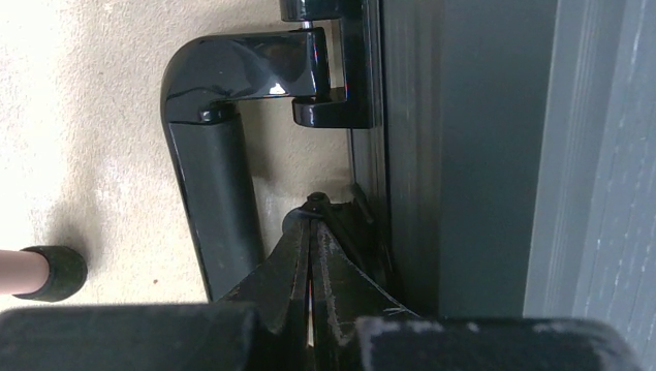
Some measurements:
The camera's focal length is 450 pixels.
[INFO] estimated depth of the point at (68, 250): 16.2 centimeters.
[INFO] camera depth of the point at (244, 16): 14.3 centimeters.
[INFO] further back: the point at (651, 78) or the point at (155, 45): The point at (155, 45).
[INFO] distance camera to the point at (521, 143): 6.8 centimeters.
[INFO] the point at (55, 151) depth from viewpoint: 15.1 centimeters.
